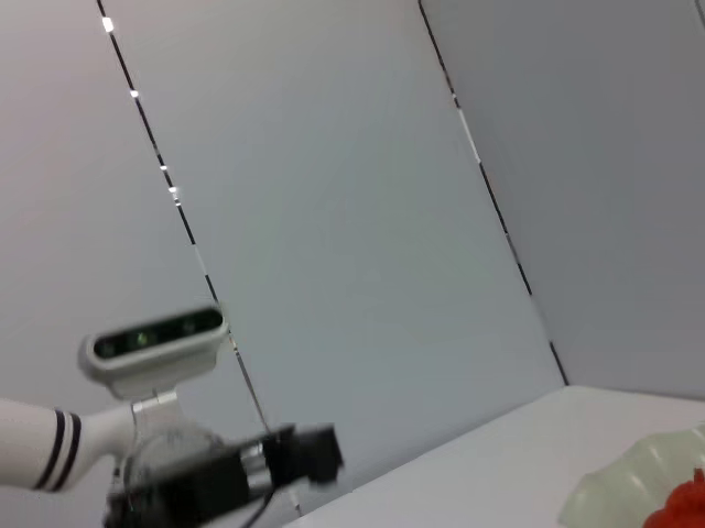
Which has the larger depth value, the point at (514, 186) or the point at (638, 47)?
Answer: point at (514, 186)
What is the depth value of the point at (79, 224) (centimeters)? No need to be exact. Digits only.
Answer: 80
What's the distance from my viewpoint to the point at (371, 183) (centimeters)? No need to be exact. Digits only.
Answer: 90
Estimate the camera's range to the point at (384, 246). Measure in centimeters. No need to be exact. Digits only.
Answer: 90
Is the point at (230, 433) more distant from the camera than 50 cm? Return a boolean.
Answer: true
please estimate depth for the point at (214, 424)
Measure in centimeters. No need to be exact. Digits only.
Answer: 83
Distance, the point at (514, 186) to the point at (371, 183) (centimeters)? No need to be exact. Digits only.
Answer: 19
